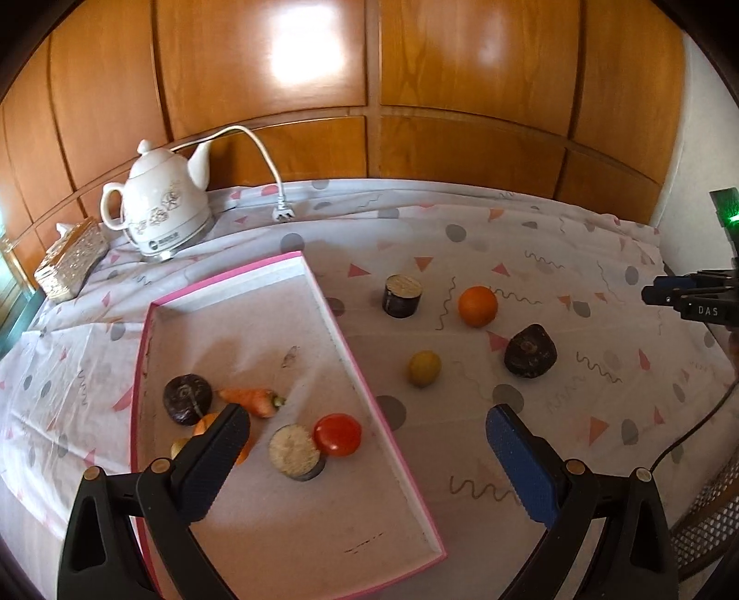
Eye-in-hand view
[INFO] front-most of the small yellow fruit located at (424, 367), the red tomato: red tomato
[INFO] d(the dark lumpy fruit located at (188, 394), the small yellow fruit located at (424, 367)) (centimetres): 19
